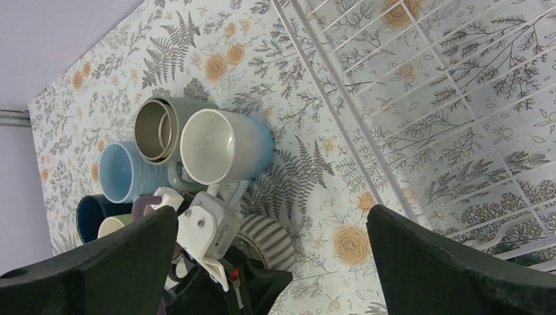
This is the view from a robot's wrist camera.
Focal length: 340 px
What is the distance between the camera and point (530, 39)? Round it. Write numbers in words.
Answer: thirty centimetres
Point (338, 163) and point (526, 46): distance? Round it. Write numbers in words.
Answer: twenty-one centimetres
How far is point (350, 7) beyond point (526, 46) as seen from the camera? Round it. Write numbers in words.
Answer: nine centimetres
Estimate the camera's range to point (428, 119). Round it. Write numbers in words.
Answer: thirty-five centimetres
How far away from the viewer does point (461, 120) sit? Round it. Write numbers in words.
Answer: thirty-three centimetres
